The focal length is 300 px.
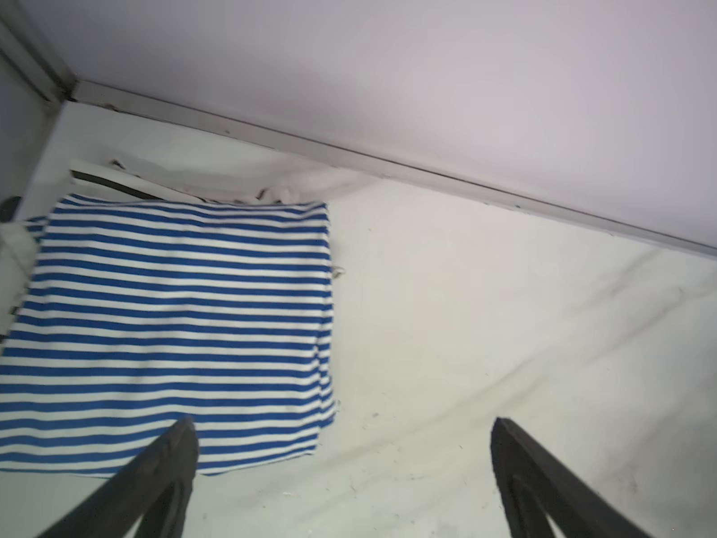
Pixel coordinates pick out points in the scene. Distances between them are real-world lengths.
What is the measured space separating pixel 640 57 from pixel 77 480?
0.497 m

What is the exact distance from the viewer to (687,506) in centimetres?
32.9

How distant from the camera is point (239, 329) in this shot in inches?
8.87

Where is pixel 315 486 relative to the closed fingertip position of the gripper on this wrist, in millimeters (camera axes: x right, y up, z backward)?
(-32, -121, -160)

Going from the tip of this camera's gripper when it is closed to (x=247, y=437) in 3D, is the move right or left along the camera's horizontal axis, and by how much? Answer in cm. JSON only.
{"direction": "left", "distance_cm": 7.4}

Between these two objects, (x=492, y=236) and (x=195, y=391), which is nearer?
(x=195, y=391)

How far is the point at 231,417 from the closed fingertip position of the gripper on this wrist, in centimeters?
15.1

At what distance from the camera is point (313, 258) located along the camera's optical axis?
0.233m

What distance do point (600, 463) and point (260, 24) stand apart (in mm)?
490

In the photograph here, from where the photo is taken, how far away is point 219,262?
220 mm

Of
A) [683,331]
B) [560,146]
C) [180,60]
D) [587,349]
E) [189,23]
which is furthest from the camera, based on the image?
[683,331]

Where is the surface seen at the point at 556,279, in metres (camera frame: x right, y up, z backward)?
(0.225, -0.011, -0.353)

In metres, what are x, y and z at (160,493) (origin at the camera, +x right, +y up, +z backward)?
(-0.051, -0.053, -0.076)

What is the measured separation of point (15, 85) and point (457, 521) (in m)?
0.536

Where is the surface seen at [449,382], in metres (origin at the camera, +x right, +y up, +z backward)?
(0.087, -0.103, -0.299)

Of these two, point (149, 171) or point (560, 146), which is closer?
point (149, 171)

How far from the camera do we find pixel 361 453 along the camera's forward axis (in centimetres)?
26.8

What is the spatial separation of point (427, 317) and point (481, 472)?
5.51 inches

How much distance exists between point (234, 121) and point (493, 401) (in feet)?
1.241

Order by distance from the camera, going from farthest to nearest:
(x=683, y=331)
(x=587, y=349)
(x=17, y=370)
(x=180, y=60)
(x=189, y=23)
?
(x=683, y=331)
(x=587, y=349)
(x=180, y=60)
(x=189, y=23)
(x=17, y=370)

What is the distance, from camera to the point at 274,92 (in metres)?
0.286

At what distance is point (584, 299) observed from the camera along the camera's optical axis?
355 mm

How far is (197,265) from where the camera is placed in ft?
0.711

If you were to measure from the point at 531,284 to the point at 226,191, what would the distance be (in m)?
0.335

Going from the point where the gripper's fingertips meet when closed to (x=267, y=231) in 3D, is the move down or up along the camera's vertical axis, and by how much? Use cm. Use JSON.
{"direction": "up", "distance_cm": 7.6}

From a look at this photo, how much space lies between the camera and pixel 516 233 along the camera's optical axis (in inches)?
13.92

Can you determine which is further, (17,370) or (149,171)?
(149,171)
